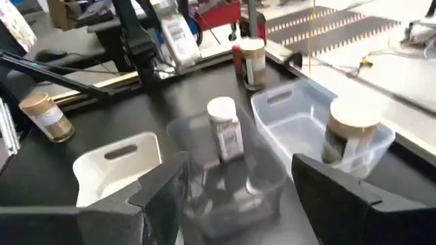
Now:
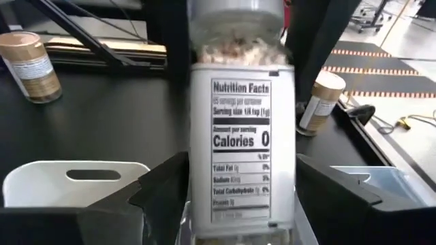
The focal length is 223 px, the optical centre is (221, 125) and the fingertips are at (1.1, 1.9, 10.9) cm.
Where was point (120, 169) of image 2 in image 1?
[135, 142]
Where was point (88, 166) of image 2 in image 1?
[116, 146]
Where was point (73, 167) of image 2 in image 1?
[107, 150]
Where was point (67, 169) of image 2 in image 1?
[104, 153]
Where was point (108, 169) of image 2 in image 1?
[128, 145]
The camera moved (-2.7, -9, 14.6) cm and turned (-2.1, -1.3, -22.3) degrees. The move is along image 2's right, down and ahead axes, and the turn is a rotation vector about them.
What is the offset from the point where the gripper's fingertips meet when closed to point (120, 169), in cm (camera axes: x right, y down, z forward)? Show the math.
In image 1: (135, 142)
Lens distortion: small
Corrected for the turn = (135, 142) rotated by (2.1, 1.3, 22.3) degrees = (142, 101)
Shift in y = 101 − 169 = -68 px
Pixels from centre = 101 − 125 = -24 px
Depth = (focal length × move down − pixels from centre × move ahead) ÷ shift = (223 × (-9) − (-24) × 14.6) ÷ (-68) = (-2007 − (-350.4)) ÷ (-68) = -1656.6 ÷ (-68) = 24.4 cm
Right of the camera = (x − centre x) × depth ÷ focal length = (120 − 221) × 24.4 ÷ 223 = -11.1 cm
Down from the camera = (y − centre y) × depth ÷ focal length = (169 − 125) × 24.4 ÷ 223 = 4.8 cm
From the fingertips = (right, down, depth) − fingertips = (-11.1, 4.8, 24.4) − (1.1, 1.9, 10.9) = (-12.2, 2.9, 13.5) cm
Would the fingertips close on that exact spot? no
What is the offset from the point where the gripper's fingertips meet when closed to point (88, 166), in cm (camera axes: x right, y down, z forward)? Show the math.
In image 1: (116, 146)
Lens distortion: small
Corrected for the turn = (116, 146) rotated by (2.1, 1.3, 22.3) degrees = (123, 98)
Shift in y = 98 − 166 = -68 px
Pixels from centre = 98 − 125 = -27 px
Depth = (focal length × move down − pixels from centre × move ahead) ÷ shift = (223 × (-9) − (-27) × 14.6) ÷ (-68) = (-2007 − (-394.2)) ÷ (-68) = -1612.8 ÷ (-68) = 23.7 cm
Right of the camera ≈ -14.3 cm
Down from the camera ≈ 4.4 cm
From the fingertips = (right, down, depth) − fingertips = (-14.3, 4.4, 23.7) − (1.1, 1.9, 10.9) = (-15.4, 2.5, 12.8) cm
Would the fingertips close on that exact spot? no
